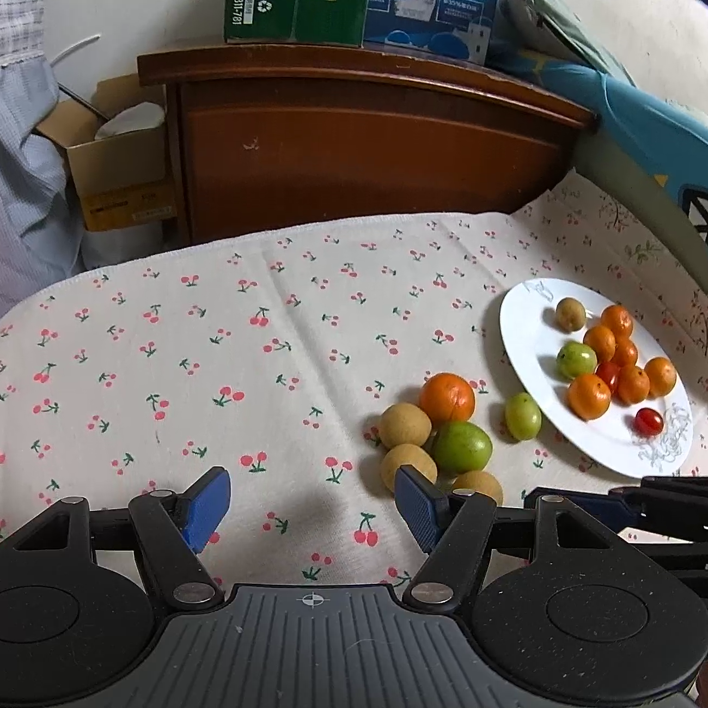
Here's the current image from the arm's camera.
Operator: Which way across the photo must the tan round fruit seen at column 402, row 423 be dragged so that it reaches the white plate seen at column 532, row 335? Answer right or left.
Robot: Right
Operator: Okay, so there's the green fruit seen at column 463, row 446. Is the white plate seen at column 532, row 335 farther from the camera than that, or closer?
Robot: Farther
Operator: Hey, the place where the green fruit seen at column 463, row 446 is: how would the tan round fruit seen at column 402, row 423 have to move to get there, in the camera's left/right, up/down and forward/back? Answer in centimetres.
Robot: Right 3.0 centimetres; down 1.1 centimetres; back 1.2 centimetres
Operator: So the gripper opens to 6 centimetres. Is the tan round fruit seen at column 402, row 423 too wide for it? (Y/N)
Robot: N
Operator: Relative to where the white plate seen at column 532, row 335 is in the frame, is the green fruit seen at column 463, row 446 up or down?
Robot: Down
